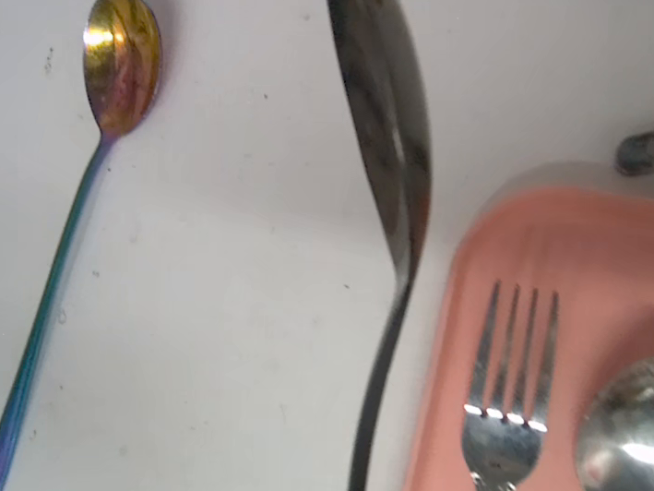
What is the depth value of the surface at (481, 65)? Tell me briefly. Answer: 23.9 cm from the camera.
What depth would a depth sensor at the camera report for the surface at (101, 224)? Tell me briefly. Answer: Roughly 27.3 cm.
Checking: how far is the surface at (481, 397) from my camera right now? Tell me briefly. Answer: Around 21.4 cm.
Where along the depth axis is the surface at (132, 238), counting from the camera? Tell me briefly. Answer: Its depth is about 26.8 cm.
